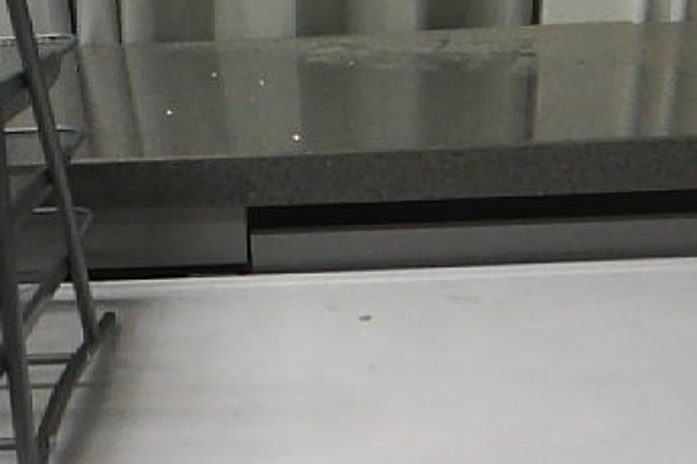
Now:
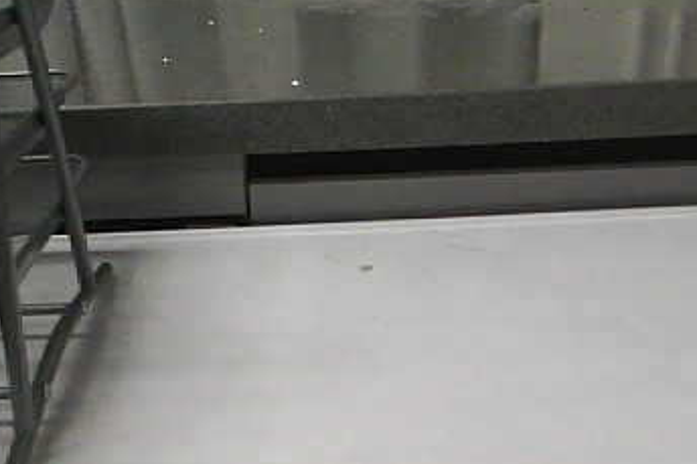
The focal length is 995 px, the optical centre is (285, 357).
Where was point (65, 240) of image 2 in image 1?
[72, 289]
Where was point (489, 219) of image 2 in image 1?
[486, 270]
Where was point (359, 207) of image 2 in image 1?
[359, 257]
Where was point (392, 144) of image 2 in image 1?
[390, 197]
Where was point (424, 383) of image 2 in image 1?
[422, 435]
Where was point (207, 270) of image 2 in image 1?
[209, 320]
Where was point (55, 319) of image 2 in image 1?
[61, 368]
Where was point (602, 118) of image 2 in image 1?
[596, 172]
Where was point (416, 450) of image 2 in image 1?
out of view
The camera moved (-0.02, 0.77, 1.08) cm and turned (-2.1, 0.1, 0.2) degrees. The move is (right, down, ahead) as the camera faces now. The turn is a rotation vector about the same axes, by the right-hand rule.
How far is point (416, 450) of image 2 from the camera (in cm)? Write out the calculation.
Same point in image 1: out of view, so can't triangulate
Depth by eye ~ 47.3 cm
